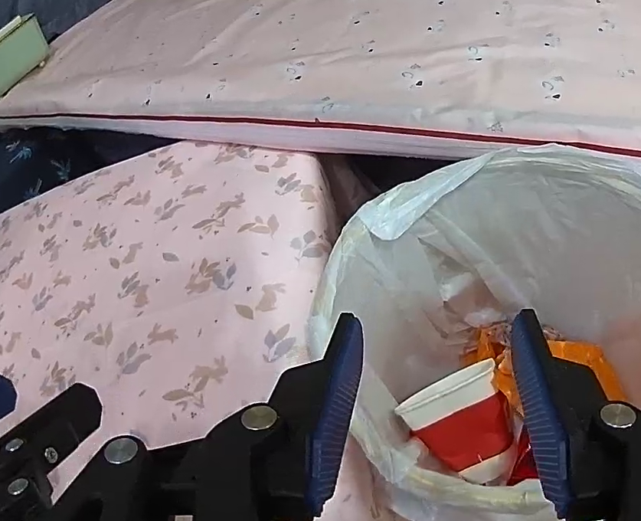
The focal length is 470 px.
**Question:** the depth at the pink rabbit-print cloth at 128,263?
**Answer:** That's 0.406 metres.

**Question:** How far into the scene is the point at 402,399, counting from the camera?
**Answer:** Close to 0.404 metres.

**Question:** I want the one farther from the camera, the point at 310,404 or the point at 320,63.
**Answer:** I think the point at 320,63.

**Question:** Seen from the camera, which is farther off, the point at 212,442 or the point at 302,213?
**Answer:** The point at 302,213 is more distant.

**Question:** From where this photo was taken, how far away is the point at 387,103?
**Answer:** I'd estimate 0.379 metres.

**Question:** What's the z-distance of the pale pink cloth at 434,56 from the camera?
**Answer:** I'd say 0.414 metres.

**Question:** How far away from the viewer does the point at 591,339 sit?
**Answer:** I'd estimate 0.385 metres.

